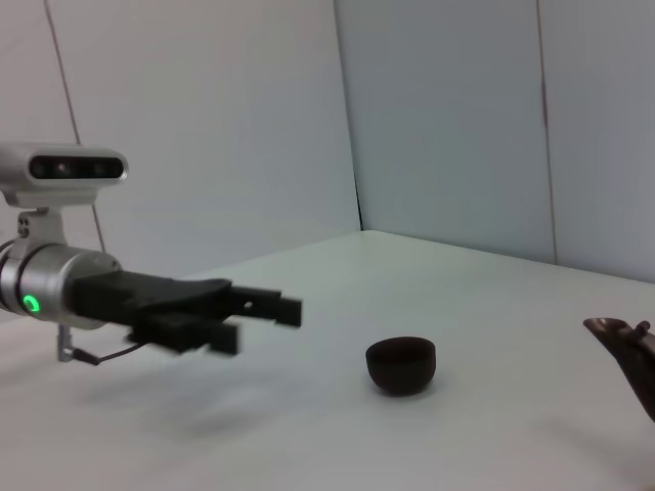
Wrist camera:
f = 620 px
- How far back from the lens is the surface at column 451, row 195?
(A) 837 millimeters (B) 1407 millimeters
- (A)
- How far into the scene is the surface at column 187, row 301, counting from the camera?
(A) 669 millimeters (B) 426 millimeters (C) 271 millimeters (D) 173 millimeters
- (B)
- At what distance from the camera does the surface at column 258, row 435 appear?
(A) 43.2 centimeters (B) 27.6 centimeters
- (A)
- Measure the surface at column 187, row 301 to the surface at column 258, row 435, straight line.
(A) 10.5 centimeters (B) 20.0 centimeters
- (A)
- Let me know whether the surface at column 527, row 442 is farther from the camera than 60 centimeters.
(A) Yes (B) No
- (B)
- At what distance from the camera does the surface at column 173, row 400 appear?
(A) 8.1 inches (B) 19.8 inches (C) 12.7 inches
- (B)
